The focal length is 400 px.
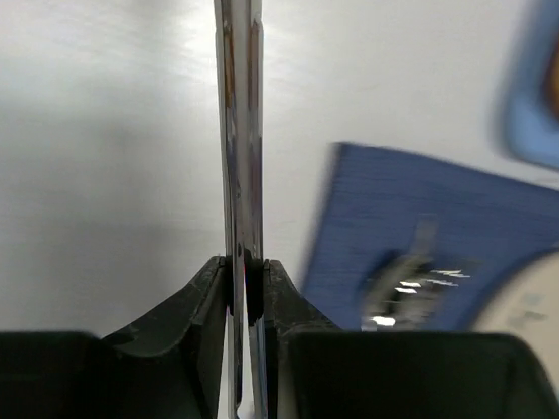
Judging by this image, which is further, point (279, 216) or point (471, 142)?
point (471, 142)

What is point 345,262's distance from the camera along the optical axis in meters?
0.26

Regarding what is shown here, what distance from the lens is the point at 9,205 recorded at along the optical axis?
176mm

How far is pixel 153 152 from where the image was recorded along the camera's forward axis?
19.6cm

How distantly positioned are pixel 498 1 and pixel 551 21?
4.5 cm

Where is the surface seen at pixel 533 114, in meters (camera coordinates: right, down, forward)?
(0.178, -0.066, 0.286)

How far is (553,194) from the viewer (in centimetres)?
31.4

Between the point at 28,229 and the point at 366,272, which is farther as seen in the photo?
the point at 366,272

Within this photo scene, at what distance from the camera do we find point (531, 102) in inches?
11.09

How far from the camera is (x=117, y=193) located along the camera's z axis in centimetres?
19.4

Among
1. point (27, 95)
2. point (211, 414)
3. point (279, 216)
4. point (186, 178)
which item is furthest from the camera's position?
point (279, 216)

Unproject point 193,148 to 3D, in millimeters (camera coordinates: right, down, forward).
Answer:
(-44, -31, 203)

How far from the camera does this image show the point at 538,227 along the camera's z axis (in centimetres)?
31.8

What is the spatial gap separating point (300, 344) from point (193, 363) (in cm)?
4.3

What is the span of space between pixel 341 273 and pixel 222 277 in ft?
0.49

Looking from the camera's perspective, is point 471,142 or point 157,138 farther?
point 471,142

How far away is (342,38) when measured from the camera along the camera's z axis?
0.22m

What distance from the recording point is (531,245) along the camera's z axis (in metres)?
0.32

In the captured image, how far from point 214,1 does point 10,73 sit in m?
0.10

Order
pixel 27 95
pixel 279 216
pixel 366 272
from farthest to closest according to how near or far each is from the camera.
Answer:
pixel 366 272 → pixel 279 216 → pixel 27 95

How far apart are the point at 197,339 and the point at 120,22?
158 millimetres

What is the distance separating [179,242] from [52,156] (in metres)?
0.07

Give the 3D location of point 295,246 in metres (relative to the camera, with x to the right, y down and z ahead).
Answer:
(0.010, 0.022, 0.241)
